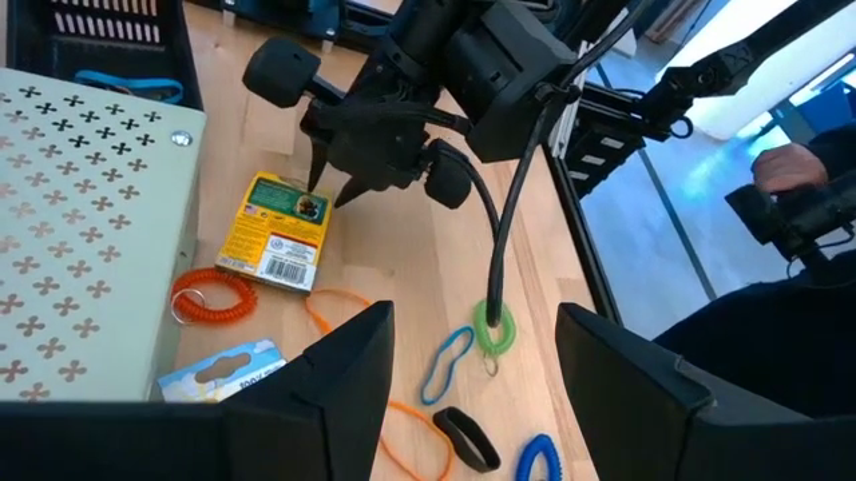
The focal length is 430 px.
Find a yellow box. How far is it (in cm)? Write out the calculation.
Pixel: (277, 233)
Endpoints: (235, 216), (321, 247)
Size in pixels = sqrt((321 - 235)^2 + (247 - 216)^2) = 91 px
Physical size: about 6.9 cm
Distance = focal length * physical size / size in pixels = 430 * 6.9 / 91 = 32.6 cm
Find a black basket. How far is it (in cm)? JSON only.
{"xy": [117, 38], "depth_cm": 38.8}
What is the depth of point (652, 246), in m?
1.946
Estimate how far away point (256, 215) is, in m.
0.343
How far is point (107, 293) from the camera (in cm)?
16.8
